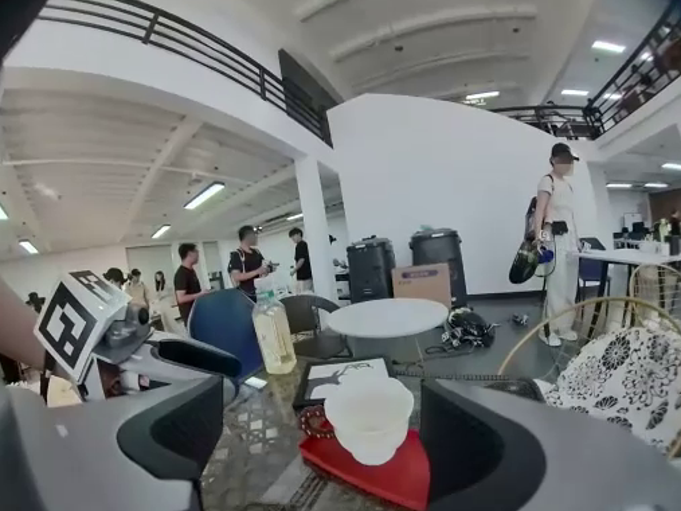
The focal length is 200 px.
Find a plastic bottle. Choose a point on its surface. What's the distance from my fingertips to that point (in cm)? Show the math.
Where the fingertips would meet: pixel (307, 378), depth ≈ 10.7 cm
Plastic bottle: pixel (270, 313), depth ≈ 46.7 cm
Forward = object depth - fingertip depth = 46.7 - 10.7 = 36.0 cm
Right of the fingertips ≈ -11.0 cm
Down from the fingertips ≈ 1.9 cm
Distance = √(forward² + right² + down²) = √(36.0² + (-11.0)² + 1.9²) = 37.7 cm
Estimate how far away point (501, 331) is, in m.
1.577
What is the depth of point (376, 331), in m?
0.632
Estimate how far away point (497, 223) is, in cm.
226.5
